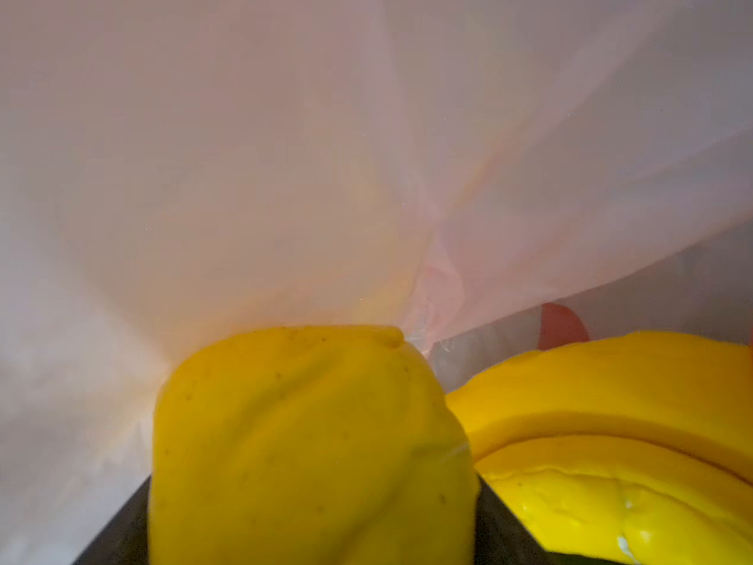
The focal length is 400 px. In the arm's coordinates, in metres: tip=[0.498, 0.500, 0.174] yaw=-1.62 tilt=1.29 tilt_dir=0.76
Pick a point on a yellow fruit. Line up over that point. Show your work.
Yellow fruit: pixel (626, 501)
Spot straight below the gripper: (539, 462)
Error right in the picture ≈ 0.019 m
Error up in the picture ≈ -0.007 m
Picture right, in the arm's axes = (cos(yaw), sin(yaw)) = (cos(-1.62), sin(-1.62)) = (-0.049, -0.999)
Picture up, in the arm's axes = (-sin(yaw), cos(yaw)) = (0.999, -0.049)
Move = error right · picture right + error up · picture up = 0.019 · (-0.049, -0.999) + (-0.007) · (0.999, -0.049) = (-0.008, -0.019) m
Target = tip + move = (0.498, 0.500) + (-0.008, -0.019) = (0.490, 0.481) m
Length of the move = √((-0.008)² + (-0.019)²) = 0.021 m
Lined up before moving (within 0.02 m)? 0.021 ≥ 0.02, so no
